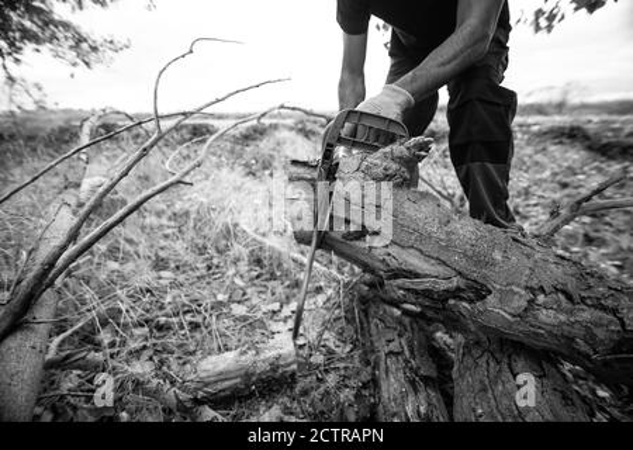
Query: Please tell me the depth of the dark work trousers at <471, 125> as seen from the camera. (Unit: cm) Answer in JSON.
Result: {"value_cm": 108.2}
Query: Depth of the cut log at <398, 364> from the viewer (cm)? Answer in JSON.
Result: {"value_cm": 96.2}
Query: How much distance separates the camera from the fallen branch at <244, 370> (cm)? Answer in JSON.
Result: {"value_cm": 100.5}
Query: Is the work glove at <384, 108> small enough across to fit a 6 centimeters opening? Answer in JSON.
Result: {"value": false}
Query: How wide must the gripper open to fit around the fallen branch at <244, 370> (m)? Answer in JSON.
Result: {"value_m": 0.121}
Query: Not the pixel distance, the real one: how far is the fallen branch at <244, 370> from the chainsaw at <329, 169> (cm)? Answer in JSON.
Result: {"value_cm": 59.3}
